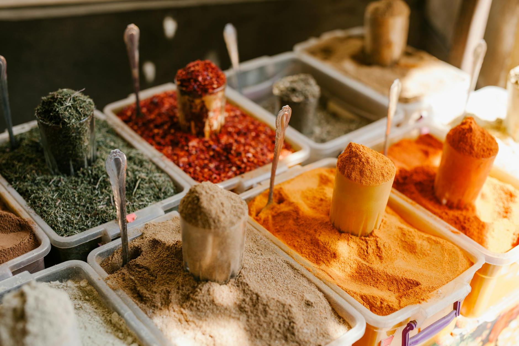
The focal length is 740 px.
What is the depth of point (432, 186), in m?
1.02
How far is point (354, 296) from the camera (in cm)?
83.7
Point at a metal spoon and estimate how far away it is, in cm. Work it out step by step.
Location: (119, 193)
Opposite edges: (115, 149), (125, 263)
Span in pixels = √((125 - 115)² + (263 - 149)²) = 114 px
Actual span ≈ 12.5 cm
Depth = focal length · actual span / span in pixels = 740 · 12.5 / 114 = 81.1 cm
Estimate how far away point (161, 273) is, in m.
0.83
